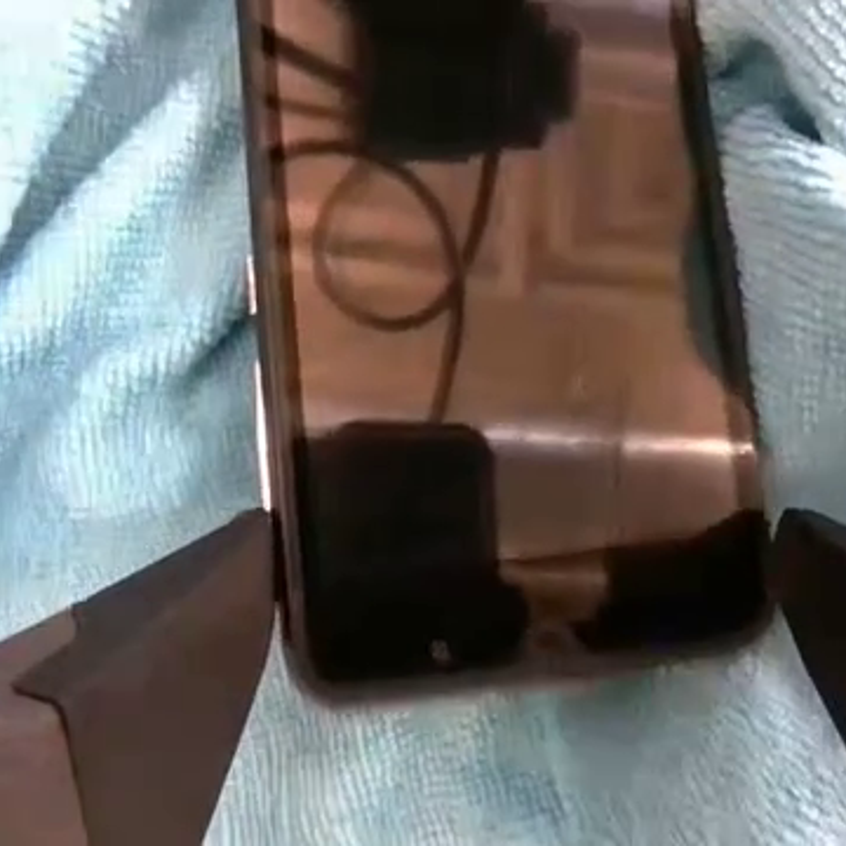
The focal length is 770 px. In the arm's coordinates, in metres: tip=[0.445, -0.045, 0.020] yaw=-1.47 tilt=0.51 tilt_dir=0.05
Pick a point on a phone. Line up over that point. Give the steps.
Phone: pixel (511, 457)
Where the gripper would land: (554, 555)
Offset right in the picture ≈ -0.007 m
Offset up in the picture ≈ 0.014 m
Picture right, in the arm's axes = (cos(yaw), sin(yaw)) = (cos(-1.47), sin(-1.47)) = (0.101, -0.995)
Picture up, in the arm's axes = (-sin(yaw), cos(yaw)) = (0.995, 0.101)
Move = offset right × picture right + offset up × picture up = -0.007 × (0.101, -0.995) + 0.014 × (0.995, 0.101) = (0.013, 0.008) m
New position = tip + move = (0.445, -0.045) + (0.013, 0.008) = (0.458, -0.037) m
Distance to move = √(0.013² + 0.008²) = 0.015 m
Lined up already (within 0.02 m)? 0.015 < 0.02, so yes
